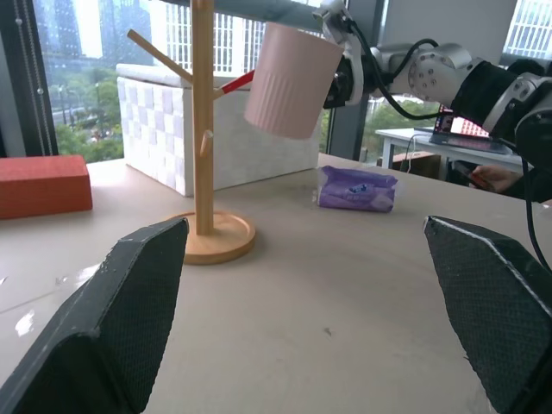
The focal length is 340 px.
<question>For a two-finger grasp, how wide is the tissue packet at (x=343, y=189)?</question>
<answer>59 mm</answer>
<question>Actual length of the tissue packet at (x=343, y=189), please.</question>
<answer>115 mm</answer>
<question>Estimate the distance between the camera and the tissue packet at (x=343, y=189).</question>
<answer>511 mm</answer>
